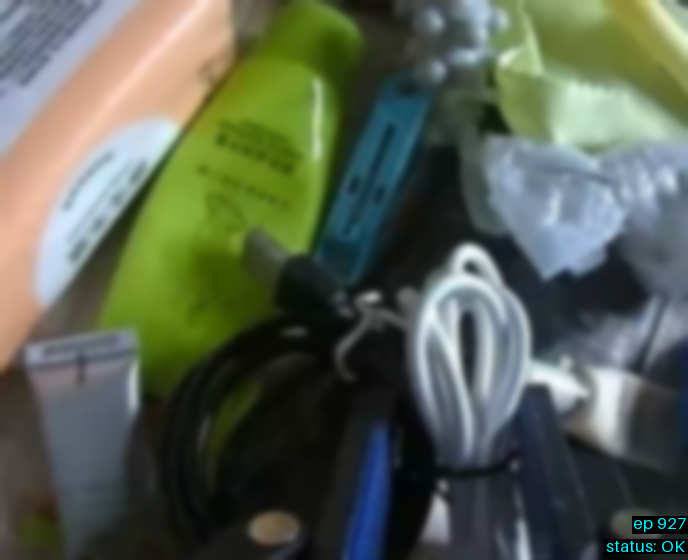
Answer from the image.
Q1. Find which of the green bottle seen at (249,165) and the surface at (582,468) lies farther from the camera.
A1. the green bottle seen at (249,165)

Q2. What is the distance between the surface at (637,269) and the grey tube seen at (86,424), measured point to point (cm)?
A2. around 13.5 cm

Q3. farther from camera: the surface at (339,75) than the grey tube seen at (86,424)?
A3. yes

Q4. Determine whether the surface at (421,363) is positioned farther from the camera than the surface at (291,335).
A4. no

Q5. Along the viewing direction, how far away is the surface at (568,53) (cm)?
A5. around 15.6 cm

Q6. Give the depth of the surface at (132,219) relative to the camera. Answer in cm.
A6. around 16.0 cm

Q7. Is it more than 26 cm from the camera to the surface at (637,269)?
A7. no

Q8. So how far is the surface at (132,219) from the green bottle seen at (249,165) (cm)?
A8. around 3.5 cm

